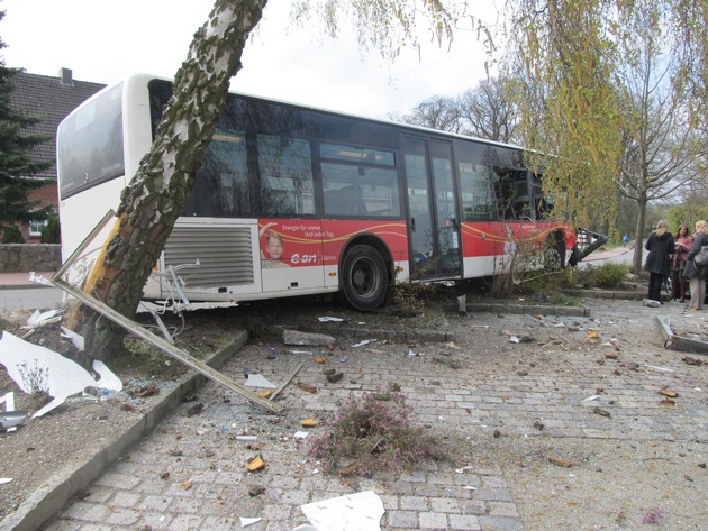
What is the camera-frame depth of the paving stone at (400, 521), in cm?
246.4
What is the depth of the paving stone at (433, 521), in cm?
245.7
